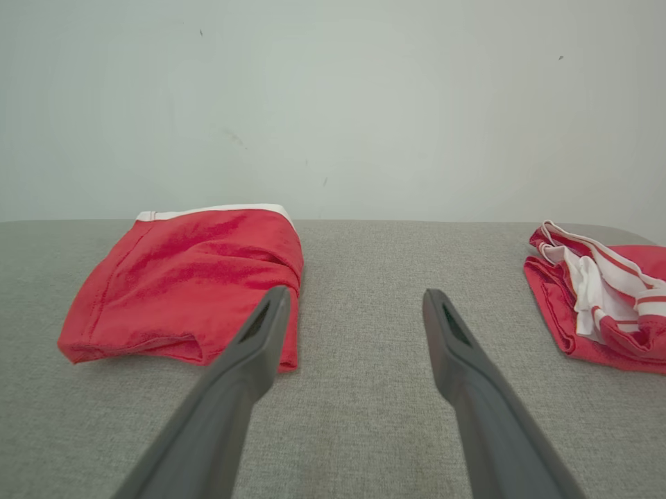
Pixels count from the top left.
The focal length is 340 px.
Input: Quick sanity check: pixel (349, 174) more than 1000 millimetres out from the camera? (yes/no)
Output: No.
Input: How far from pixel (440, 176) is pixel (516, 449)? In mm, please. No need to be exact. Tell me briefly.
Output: About 564 millimetres, straight-line.
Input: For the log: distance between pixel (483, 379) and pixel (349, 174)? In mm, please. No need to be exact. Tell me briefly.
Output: Straight line: 551 millimetres.
